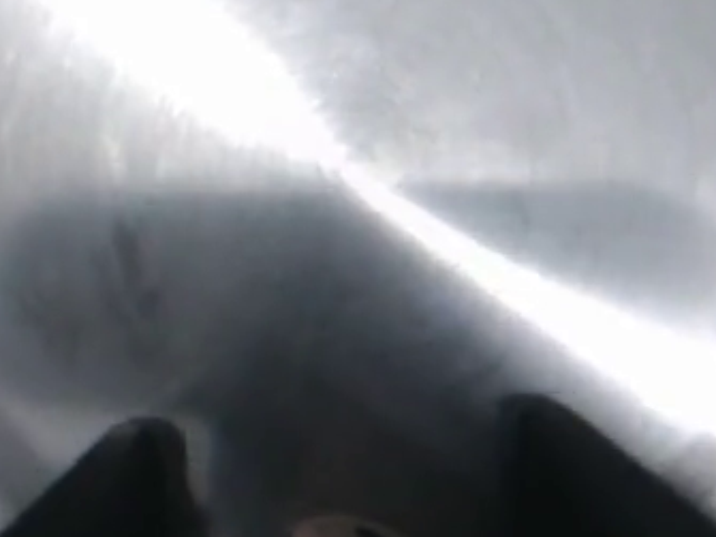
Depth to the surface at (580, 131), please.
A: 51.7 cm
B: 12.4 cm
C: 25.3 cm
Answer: B
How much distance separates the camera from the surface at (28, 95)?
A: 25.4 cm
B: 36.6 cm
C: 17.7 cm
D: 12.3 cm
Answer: D
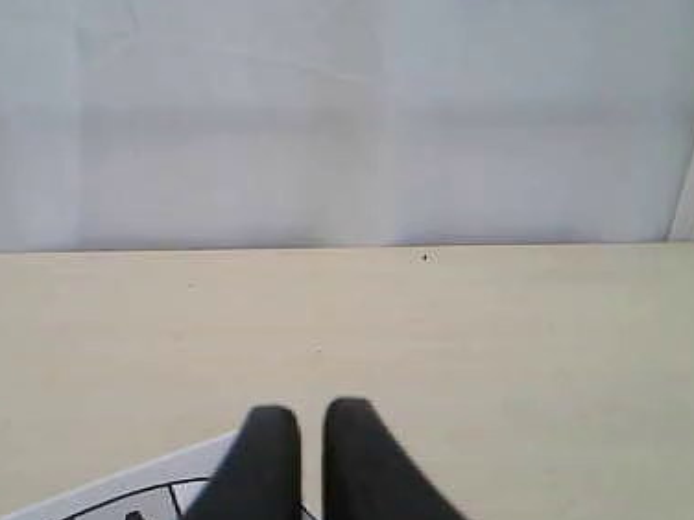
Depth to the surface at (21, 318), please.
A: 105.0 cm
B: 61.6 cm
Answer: B
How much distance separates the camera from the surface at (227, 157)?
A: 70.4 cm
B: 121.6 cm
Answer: A
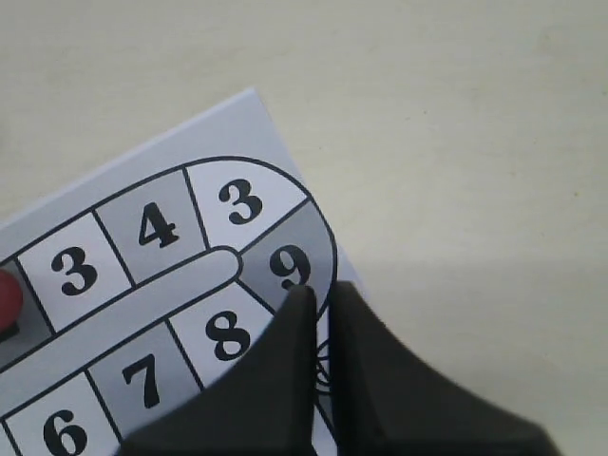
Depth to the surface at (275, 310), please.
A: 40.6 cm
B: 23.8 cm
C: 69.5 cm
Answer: B
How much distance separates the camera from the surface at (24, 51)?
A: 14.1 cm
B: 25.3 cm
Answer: B
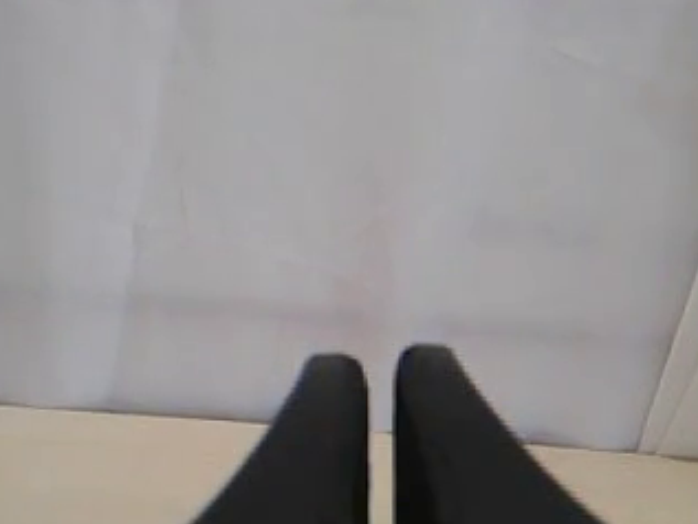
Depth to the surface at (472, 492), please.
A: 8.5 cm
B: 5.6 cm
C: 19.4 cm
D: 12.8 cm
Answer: A
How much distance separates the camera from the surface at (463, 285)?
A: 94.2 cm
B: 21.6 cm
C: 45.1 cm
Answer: A
